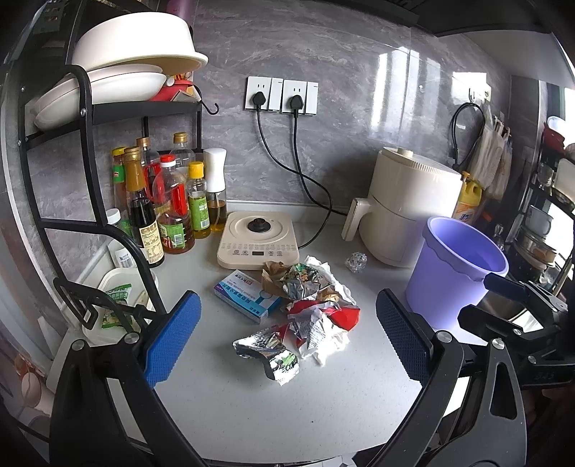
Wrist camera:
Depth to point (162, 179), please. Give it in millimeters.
Approximately 386 mm

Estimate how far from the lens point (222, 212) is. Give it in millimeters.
Approximately 555 mm

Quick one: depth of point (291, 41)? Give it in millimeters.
Approximately 394 mm

